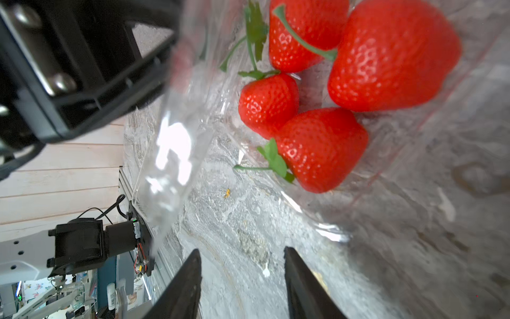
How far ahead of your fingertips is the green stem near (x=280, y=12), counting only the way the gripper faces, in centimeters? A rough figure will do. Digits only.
4
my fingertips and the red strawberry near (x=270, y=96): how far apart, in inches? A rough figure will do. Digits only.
3
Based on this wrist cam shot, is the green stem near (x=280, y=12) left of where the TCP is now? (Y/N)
N
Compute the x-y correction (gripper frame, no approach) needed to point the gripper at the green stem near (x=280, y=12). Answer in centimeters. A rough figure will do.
right 2 / up 11
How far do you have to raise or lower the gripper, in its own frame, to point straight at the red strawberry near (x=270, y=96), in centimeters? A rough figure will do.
up 7
